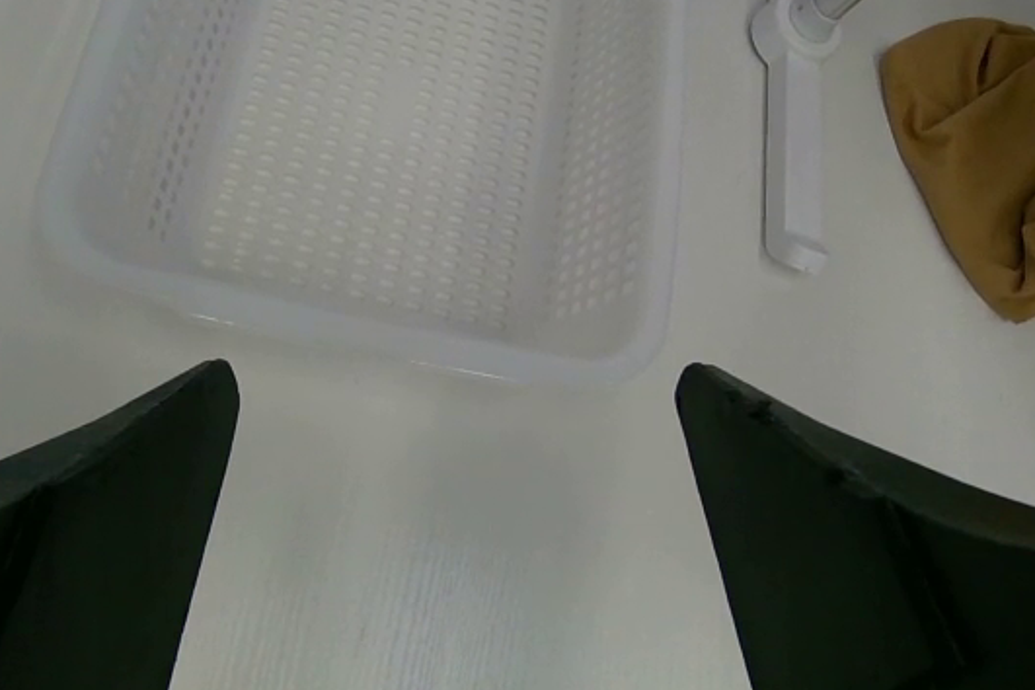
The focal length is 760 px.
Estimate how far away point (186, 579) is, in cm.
12.3
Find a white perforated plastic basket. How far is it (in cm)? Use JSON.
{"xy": [353, 324], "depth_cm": 30.4}
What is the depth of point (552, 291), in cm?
41.7
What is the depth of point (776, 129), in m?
0.50
